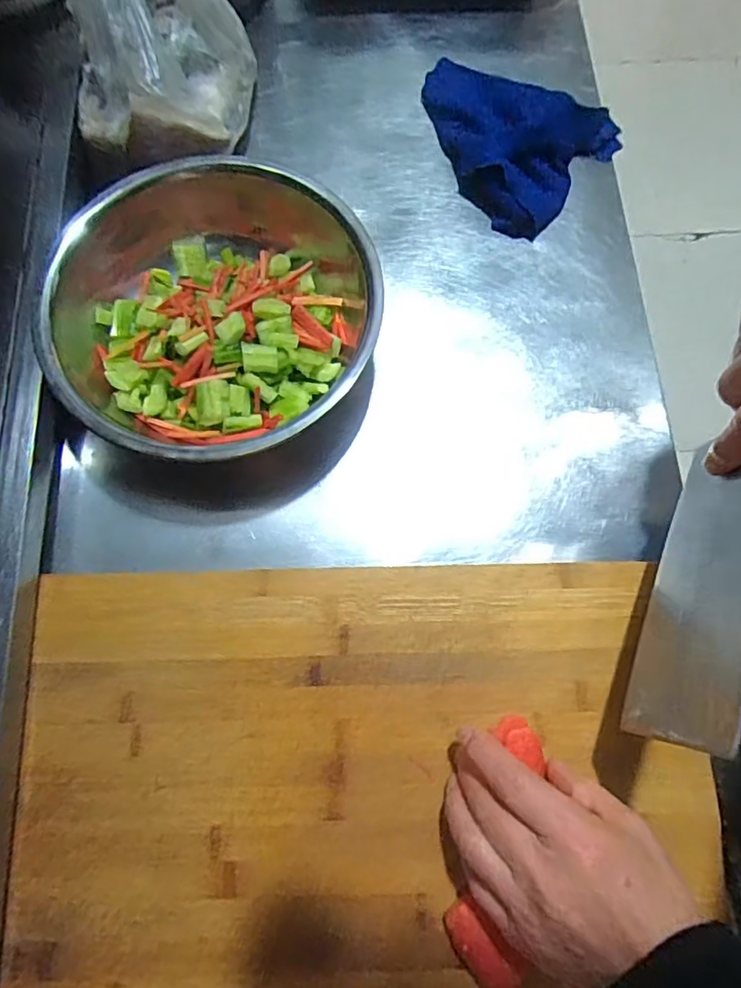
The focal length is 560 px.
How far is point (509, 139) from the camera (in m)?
0.518
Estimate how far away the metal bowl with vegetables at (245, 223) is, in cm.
45.2
